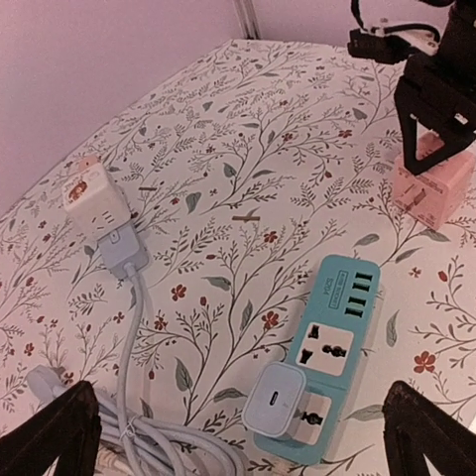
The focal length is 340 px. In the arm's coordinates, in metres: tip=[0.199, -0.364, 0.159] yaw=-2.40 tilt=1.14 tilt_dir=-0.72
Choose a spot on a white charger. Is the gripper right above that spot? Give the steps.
White charger: pixel (275, 401)
Going straight down, the gripper lands at: (280, 433)
Gap right in the picture ≈ -0.002 m
Gap up in the picture ≈ 0.018 m
Picture right, in the arm's axes = (cos(yaw), sin(yaw)) = (cos(-2.40), sin(-2.40)) = (-0.737, -0.675)
Picture up, in the arm's axes = (-sin(yaw), cos(yaw)) = (0.675, -0.737)
Move = gap right · picture right + gap up · picture up = -0.002 · (-0.737, -0.675) + 0.018 · (0.675, -0.737) = (0.014, -0.012) m
New position = tip + move = (0.199, -0.364) + (0.014, -0.012) = (0.213, -0.376) m
Distance to move = √(0.014² + (-0.012)²) = 0.018 m
Lined up (within 0.02 m)? 0.018 < 0.02, so yes
